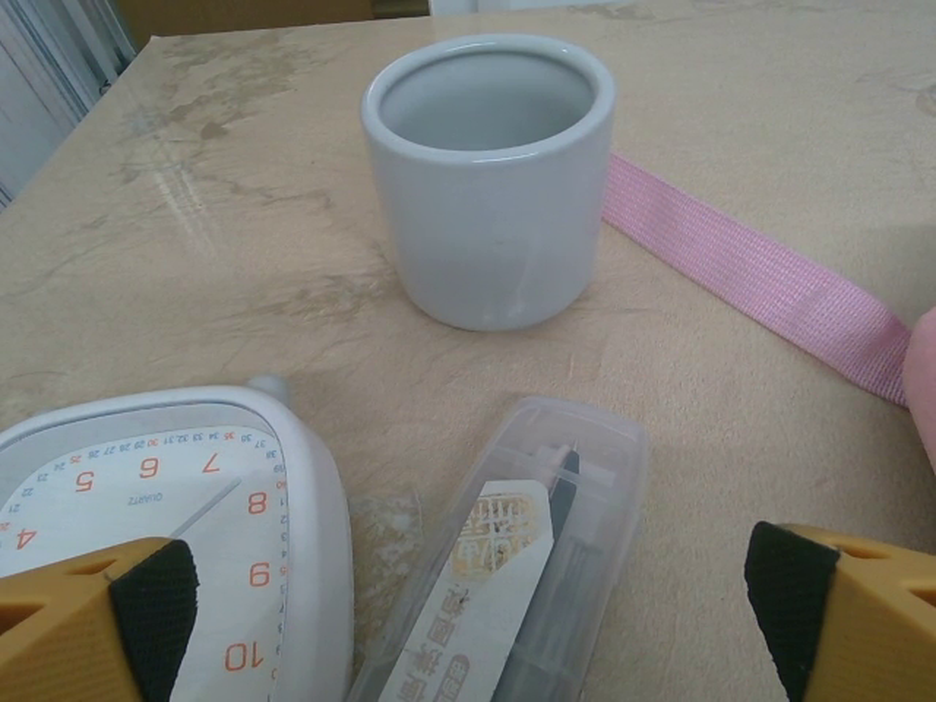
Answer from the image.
gripper aperture needed for the grey cup? A rough figure will do.
Answer: Approx. 70 millimeters
Which object, the white clock or the grey cup, has more distance to the camera?
Answer: The grey cup
